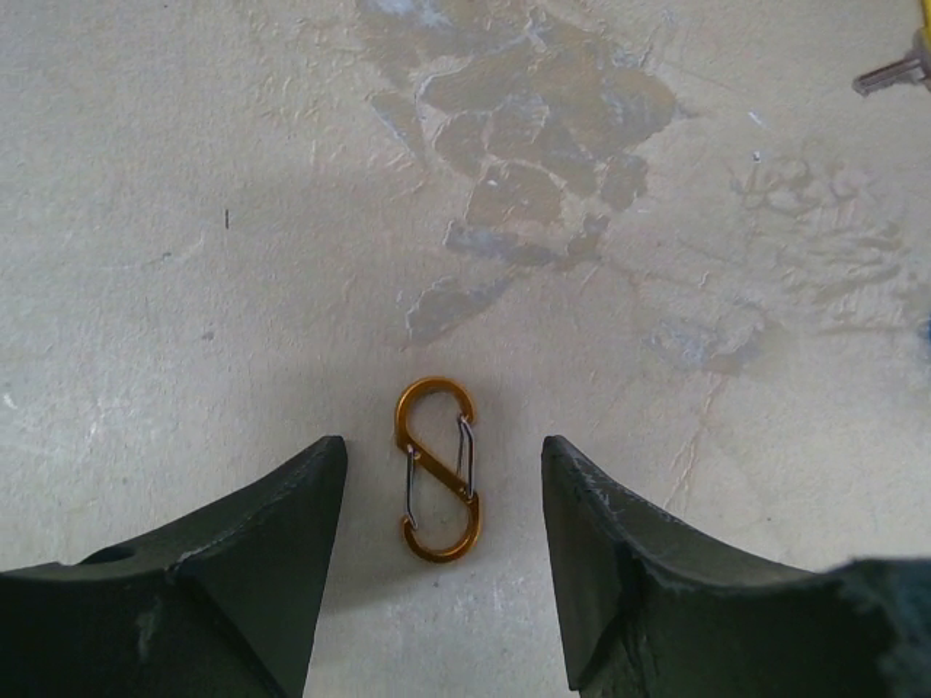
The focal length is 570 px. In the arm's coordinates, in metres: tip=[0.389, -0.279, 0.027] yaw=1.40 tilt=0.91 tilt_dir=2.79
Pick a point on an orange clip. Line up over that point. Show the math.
Orange clip: at (438, 489)
Going straight down, the gripper lands at: (433, 444)
Offset right in the image ≈ 0.001 m
Offset up in the image ≈ -0.013 m
Image right, in the arm's axes = (cos(yaw), sin(yaw)) = (cos(1.40), sin(1.40)) = (0.170, 0.985)
Image up, in the arm's axes = (-sin(yaw), cos(yaw)) = (-0.985, 0.170)
Move = offset right · image right + offset up · image up = 0.001 · (0.170, 0.985) + (-0.013) · (-0.985, 0.170) = (0.013, -0.001) m
Goal = tip + move = (0.389, -0.279) + (0.013, -0.001) = (0.402, -0.280) m
Distance to move = √(0.013² + (-0.001)²) = 0.013 m
Already lined up (within 0.02 m)? 0.013 < 0.02, so yes
